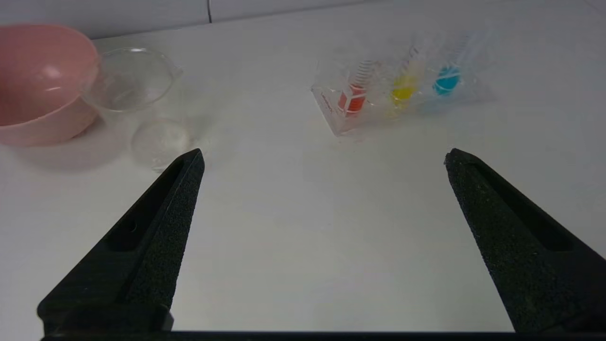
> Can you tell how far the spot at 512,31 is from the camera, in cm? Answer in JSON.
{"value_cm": 55.5}
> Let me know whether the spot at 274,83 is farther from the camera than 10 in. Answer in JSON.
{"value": true}
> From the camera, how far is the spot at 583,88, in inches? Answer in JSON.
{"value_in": 19.6}
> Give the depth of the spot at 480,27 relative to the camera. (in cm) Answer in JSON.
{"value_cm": 55.1}
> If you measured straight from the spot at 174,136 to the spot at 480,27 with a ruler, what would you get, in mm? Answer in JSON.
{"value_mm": 558}
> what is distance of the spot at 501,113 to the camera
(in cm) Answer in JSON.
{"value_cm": 45.0}
